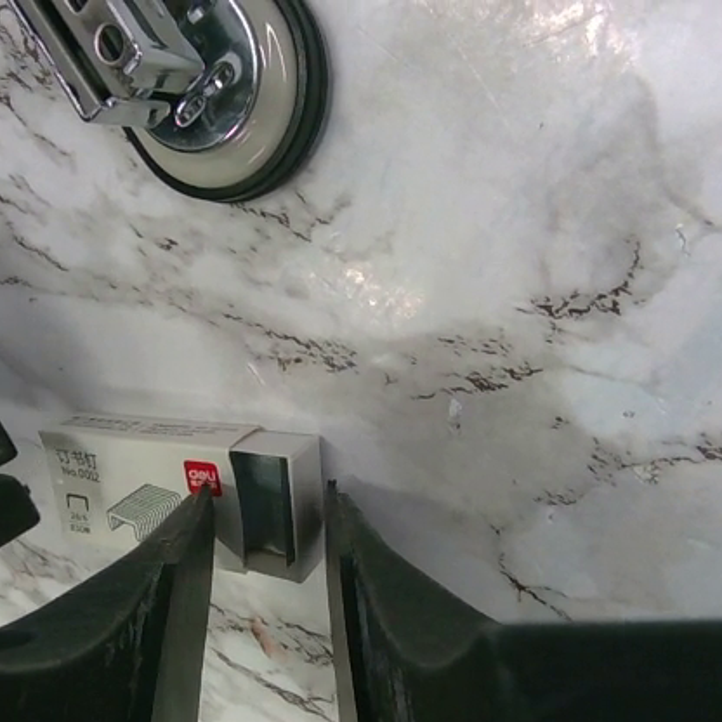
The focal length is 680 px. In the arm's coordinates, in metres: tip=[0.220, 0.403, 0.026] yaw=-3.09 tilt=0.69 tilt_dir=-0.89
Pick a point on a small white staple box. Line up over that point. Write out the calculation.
Small white staple box: at (136, 495)
Going straight down, the gripper lands at: (268, 510)
Offset right in the picture ≈ -0.032 m
Offset up in the picture ≈ -0.001 m
Picture right, in the arm's axes = (cos(yaw), sin(yaw)) = (cos(-3.09), sin(-3.09)) = (-0.999, -0.052)
Picture up, in the arm's axes = (-sin(yaw), cos(yaw)) = (0.052, -0.999)
Move = offset right × picture right + offset up × picture up = -0.032 × (-0.999, -0.052) + (-0.001) × (0.052, -0.999) = (0.032, 0.003) m
Goal = tip + move = (0.220, 0.403) + (0.032, 0.003) = (0.252, 0.406) m
Distance to move = √(0.032² + 0.003²) = 0.032 m
Lined up already (within 0.02 m)? 0.032 ≥ 0.02, so no
